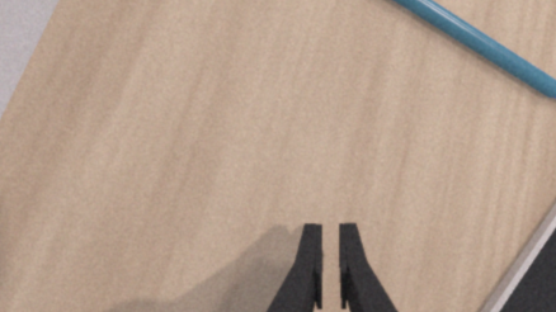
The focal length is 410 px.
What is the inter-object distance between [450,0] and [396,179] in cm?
9.4

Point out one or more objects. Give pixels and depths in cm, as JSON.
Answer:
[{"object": "pen", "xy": [447, 22], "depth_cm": 18.0}]

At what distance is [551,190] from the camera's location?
18.9cm

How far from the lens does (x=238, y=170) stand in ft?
0.521

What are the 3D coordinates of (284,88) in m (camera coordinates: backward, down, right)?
(-0.167, -0.027, 0.003)

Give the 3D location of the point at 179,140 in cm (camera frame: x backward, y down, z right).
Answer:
(-15.6, -0.6, -3.5)

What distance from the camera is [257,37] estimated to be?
0.551ft

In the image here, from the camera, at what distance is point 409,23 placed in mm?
185

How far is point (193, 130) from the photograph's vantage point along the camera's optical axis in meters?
0.158

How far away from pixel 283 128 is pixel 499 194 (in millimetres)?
106

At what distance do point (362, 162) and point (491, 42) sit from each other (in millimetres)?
86

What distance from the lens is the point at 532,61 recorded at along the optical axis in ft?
0.649

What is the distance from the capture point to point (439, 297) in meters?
0.168

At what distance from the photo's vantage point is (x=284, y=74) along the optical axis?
168 mm
